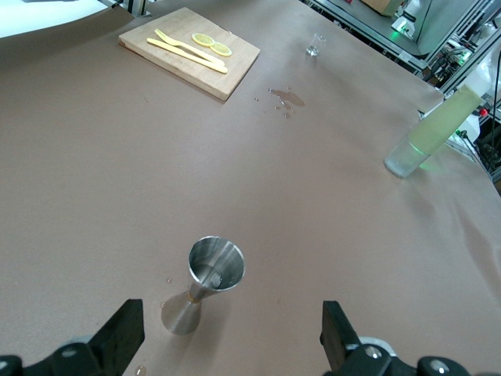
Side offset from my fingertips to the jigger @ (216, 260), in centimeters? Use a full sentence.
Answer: The sideways correction needed to align the end effector with the jigger @ (216, 260) is 2.2 centimeters to the left.
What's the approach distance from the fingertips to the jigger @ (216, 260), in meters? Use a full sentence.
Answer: The fingertips would come level with the jigger @ (216, 260) after a forward move of 0.099 meters.
